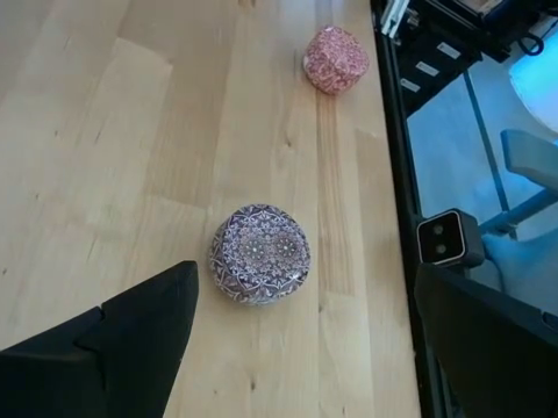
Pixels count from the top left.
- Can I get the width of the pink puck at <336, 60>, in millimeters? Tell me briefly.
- 68 mm, roughly.
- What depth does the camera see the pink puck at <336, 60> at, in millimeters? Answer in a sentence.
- The depth is 364 mm.
